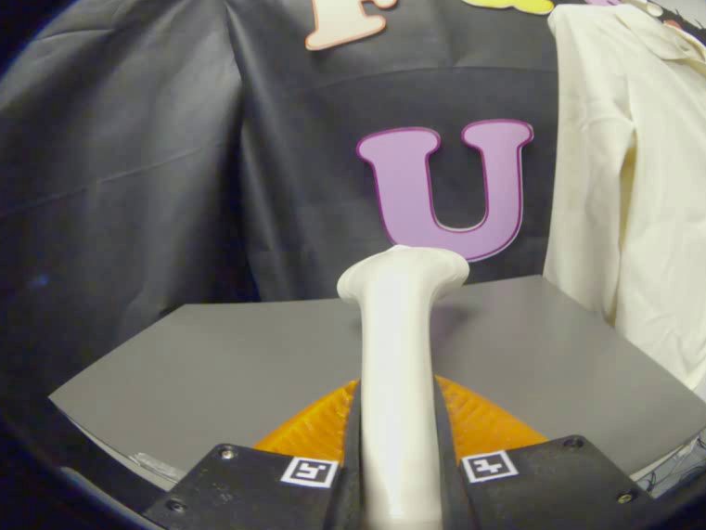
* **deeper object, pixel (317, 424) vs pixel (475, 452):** Pixel (317, 424).
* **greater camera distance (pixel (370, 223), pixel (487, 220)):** Pixel (370, 223).
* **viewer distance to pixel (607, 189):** 16.1 centimeters.
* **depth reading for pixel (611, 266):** 18.1 centimeters.
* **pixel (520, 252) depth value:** 51.3 centimeters.
